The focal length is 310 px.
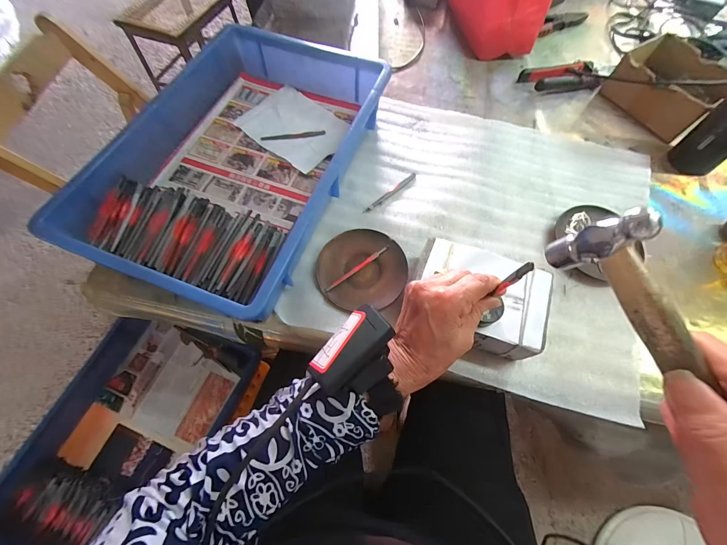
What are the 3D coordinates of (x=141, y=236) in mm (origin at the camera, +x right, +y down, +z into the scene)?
(-269, -43, 382)

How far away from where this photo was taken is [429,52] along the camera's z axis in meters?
0.622

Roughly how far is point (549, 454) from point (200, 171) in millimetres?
1007

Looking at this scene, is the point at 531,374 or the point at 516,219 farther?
the point at 516,219

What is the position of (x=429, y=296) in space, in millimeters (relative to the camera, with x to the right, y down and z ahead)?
(52, 19, 248)

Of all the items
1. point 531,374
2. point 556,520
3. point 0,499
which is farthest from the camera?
point 556,520

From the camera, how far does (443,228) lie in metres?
0.442

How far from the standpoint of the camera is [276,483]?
0.233 meters

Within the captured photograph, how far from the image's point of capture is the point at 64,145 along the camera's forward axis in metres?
1.136

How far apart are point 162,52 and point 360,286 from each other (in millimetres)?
1665

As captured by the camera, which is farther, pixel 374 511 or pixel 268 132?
pixel 268 132

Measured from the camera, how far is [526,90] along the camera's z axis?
1.877ft

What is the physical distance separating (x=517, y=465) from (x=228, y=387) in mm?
736

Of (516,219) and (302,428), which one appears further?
(516,219)

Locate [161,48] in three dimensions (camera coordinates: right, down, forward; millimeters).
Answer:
(-895, -993, 1397)

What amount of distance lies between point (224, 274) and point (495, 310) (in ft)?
1.015

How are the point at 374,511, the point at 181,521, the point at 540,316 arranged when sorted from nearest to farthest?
the point at 181,521
the point at 540,316
the point at 374,511

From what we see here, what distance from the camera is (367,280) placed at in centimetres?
40.7

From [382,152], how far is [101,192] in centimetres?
38.9

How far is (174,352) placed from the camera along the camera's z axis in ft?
2.066

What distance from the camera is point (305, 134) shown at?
506 millimetres

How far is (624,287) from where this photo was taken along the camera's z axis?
0.170 meters

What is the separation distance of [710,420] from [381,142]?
18.69 inches
